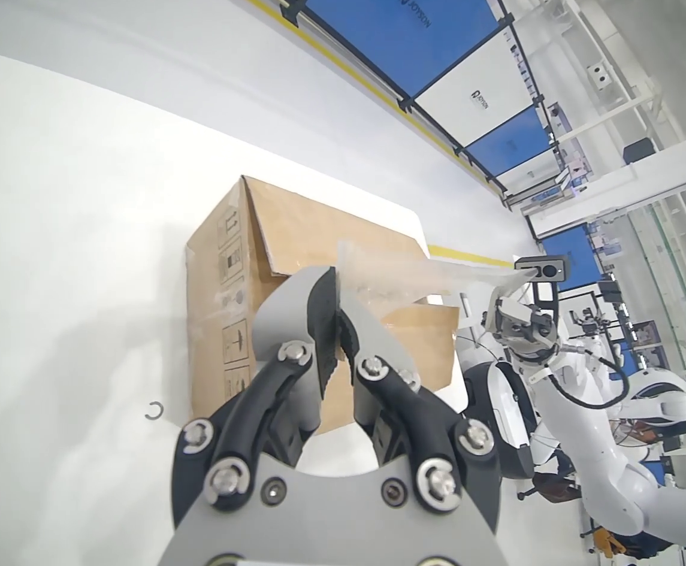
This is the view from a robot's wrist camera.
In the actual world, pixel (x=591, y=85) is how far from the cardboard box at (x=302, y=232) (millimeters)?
6287

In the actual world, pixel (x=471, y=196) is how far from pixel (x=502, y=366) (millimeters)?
2594

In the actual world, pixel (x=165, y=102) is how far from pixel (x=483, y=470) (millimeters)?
1530

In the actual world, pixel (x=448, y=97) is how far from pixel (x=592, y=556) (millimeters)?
6011

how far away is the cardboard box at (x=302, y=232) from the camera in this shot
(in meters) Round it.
0.28

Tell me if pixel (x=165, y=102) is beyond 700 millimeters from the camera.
yes

